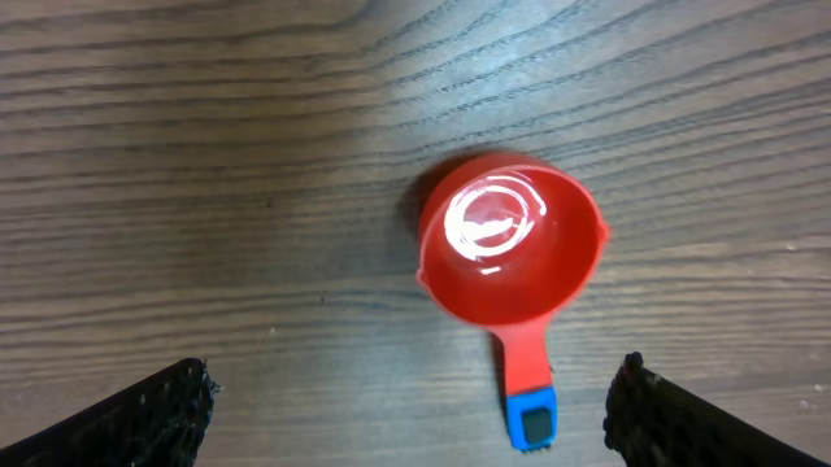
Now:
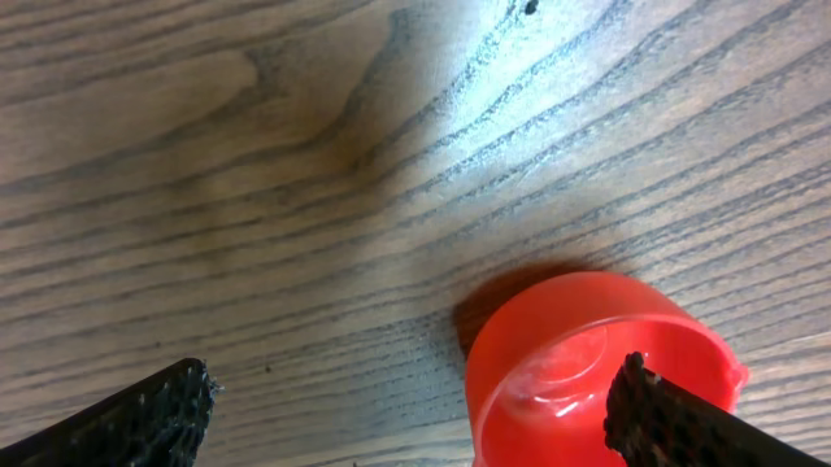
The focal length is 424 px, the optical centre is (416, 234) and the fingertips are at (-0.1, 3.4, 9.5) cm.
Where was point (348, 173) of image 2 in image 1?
[360, 55]
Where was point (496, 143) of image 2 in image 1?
[469, 54]
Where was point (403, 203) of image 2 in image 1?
[395, 86]
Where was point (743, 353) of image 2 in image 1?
[621, 253]
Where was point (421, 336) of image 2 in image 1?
[391, 197]
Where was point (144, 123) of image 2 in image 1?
out of view
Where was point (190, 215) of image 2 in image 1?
[233, 66]
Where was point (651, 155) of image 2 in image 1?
[576, 84]
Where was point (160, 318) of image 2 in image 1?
[193, 147]
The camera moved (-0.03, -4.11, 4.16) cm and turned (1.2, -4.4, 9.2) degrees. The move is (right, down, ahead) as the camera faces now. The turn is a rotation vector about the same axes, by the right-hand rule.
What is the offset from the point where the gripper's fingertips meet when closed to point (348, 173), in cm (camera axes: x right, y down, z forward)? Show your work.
Same point in image 1: (360, 55)
Lens distortion: small
Corrected for the turn = (360, 55) rotated by (-1.2, 4.4, -9.2) degrees = (366, 75)
Disparity in y = 75 - 173 = -98 px
Pixels from centre = 75 - 234 = -159 px
Depth = (focal length * move down - pixels from centre * move ahead) / disparity = (424 * (-4.11) - (-159) * 4.16) / (-98) = (-1742.64 - (-661.44)) / (-98) = -1081.2 / (-98) = 11.0 cm
Right of the camera = (x - centre x) * depth / focal length = (348 - 416) * 11.0 / 424 = -1.8 cm
Down from the camera = (y - centre y) * depth / focal length = (173 - 234) * 11.0 / 424 = -1.6 cm
Offset = (right, down, depth) - fingertips = (-1.8, -1.6, 11.0) - (-0.1, 3.4, 9.5) = (-1.7, -5.0, 1.5) cm
Would the fingertips close on that exact spot? no
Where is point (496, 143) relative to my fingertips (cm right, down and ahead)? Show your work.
Same point in image 1: (469, 54)
Lens distortion: small
Corrected for the turn = (469, 54) rotated by (-1.2, 4.4, -9.2) degrees = (473, 54)
Disparity in y = 54 - 143 = -89 px
Pixels from centre = 54 - 234 = -180 px
Depth = (focal length * move down - pixels from centre * move ahead) / disparity = (424 * (-4.11) - (-180) * 4.16) / (-89) = (-1742.64 - (-748.8)) / (-89) = -993.84 / (-89) = 11.2 cm
Right of the camera = (x - centre x) * depth / focal length = (496 - 416) * 11.2 / 424 = 2.1 cm
Down from the camera = (y - centre y) * depth / focal length = (143 - 234) * 11.2 / 424 = -2.4 cm
Offset = (right, down, depth) - fingertips = (2.1, -2.4, 11.2) - (-0.1, 3.4, 9.5) = (2.2, -5.8, 1.7) cm
Would the fingertips close on that exact spot? no
